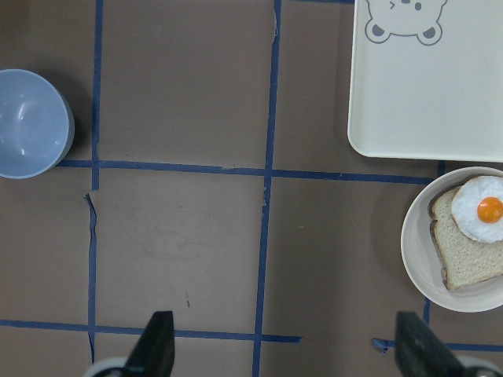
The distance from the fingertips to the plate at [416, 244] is 16in.
